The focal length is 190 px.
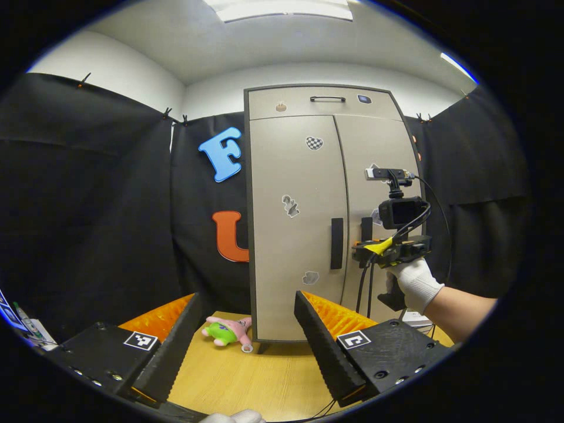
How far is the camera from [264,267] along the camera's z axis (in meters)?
0.484

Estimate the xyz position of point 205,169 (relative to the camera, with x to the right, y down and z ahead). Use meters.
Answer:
(-0.408, -0.263, 0.933)

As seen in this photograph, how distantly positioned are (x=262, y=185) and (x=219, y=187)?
20.45 inches

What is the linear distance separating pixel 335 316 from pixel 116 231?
2.831 ft

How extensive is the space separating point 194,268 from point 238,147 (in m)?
0.795

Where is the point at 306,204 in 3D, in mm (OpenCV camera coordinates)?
(65, -20, 481)

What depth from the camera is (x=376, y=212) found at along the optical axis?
1.554 ft

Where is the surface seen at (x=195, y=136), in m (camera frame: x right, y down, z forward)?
(-0.496, -0.518, 0.949)

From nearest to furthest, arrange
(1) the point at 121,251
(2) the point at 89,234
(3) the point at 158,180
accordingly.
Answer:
(2) the point at 89,234, (1) the point at 121,251, (3) the point at 158,180

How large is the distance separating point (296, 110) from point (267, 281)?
1.846 feet

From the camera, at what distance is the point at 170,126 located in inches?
34.20

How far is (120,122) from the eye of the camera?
561 mm

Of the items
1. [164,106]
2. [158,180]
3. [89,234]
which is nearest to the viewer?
[89,234]

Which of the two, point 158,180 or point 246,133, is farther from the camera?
point 158,180

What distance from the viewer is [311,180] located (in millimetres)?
481

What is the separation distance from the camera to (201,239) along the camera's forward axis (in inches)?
35.79

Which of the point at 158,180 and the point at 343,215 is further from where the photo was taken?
the point at 158,180

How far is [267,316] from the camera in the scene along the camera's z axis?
48.7 centimetres

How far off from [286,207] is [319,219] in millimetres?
93

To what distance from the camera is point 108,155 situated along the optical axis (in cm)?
53.1

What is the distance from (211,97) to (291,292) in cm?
173.1

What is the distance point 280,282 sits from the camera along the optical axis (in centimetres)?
48.2

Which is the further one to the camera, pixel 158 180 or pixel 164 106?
pixel 164 106
